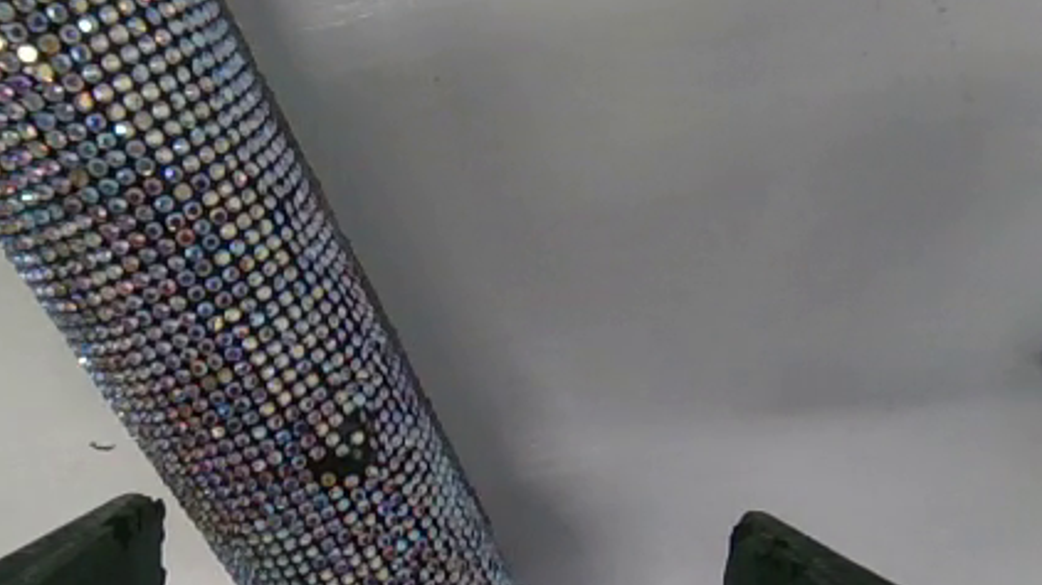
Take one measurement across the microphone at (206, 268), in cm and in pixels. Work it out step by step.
Actual span ≈ 3.9 cm
Endpoints: (77, 352), (320, 195)
Span in pixels = √((320 - 77)² + (352 - 195)²) = 289 px
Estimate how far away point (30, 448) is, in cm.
18.0
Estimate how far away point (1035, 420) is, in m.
0.17
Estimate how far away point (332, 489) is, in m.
0.14
